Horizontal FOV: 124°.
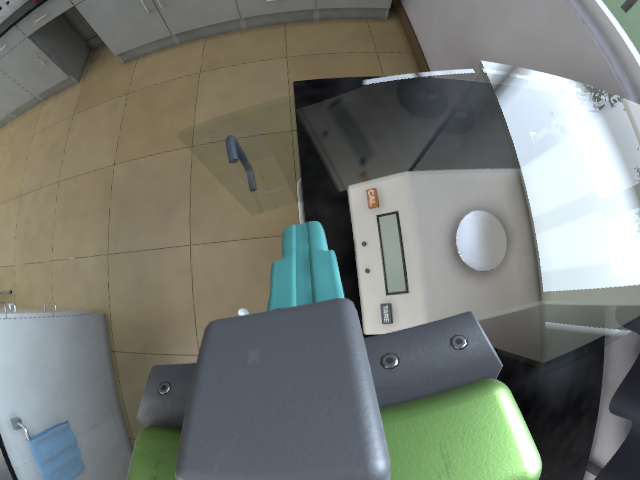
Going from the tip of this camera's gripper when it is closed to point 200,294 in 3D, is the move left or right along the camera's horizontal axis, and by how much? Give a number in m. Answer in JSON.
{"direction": "left", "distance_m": 0.542}

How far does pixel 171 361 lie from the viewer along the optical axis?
1218 mm

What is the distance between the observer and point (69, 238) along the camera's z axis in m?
1.319

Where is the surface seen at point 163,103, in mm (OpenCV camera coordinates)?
(-917, -799, 1439)

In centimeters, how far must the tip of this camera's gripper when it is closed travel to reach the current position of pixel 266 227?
118.2

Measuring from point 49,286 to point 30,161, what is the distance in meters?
1.037

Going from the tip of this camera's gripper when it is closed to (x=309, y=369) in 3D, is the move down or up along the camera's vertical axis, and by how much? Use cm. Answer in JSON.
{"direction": "down", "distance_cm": 1.7}

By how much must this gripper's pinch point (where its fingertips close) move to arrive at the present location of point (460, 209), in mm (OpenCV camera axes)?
(215, -48, 245)

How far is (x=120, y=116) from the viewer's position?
1.437 m

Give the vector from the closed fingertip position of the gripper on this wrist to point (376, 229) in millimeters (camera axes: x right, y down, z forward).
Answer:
(90, -18, 270)

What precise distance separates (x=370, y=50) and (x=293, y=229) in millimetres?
1760

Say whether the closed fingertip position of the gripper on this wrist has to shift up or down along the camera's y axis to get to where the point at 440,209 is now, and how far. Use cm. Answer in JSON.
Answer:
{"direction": "up", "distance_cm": 4.7}

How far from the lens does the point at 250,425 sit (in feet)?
0.119

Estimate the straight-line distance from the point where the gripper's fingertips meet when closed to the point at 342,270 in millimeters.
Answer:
314

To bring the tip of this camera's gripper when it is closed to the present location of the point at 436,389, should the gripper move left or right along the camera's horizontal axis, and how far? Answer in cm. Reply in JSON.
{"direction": "right", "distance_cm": 3.2}

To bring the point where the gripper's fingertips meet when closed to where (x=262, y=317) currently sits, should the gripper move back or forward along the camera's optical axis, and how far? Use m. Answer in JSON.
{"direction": "back", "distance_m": 0.103}

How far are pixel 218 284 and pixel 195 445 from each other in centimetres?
133.0

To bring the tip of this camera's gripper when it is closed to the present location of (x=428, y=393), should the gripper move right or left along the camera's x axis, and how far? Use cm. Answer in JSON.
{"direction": "right", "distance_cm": 3.1}

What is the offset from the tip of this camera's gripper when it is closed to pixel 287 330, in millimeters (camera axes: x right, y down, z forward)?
(1, 13, -107)

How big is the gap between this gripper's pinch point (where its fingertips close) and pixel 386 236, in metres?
0.279
